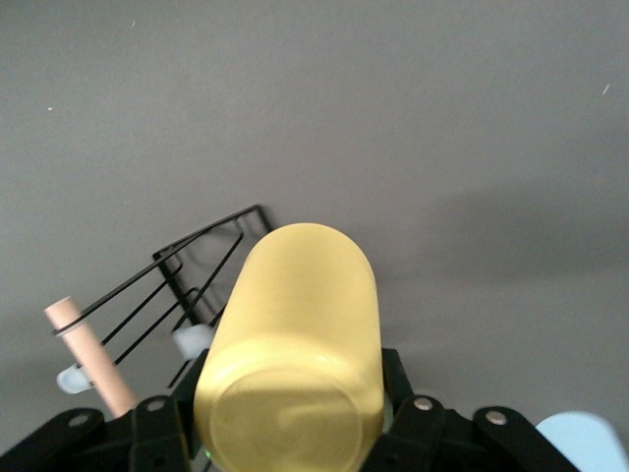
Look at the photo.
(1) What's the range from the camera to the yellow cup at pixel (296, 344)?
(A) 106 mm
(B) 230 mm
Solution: (A)
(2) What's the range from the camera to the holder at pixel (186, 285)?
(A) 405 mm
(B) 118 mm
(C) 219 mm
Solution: (A)
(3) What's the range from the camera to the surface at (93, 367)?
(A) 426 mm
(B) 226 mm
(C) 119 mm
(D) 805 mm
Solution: (B)
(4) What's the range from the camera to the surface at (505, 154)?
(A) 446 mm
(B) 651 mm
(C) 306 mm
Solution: (C)
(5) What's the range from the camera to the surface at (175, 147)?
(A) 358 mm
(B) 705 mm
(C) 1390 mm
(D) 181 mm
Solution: (A)
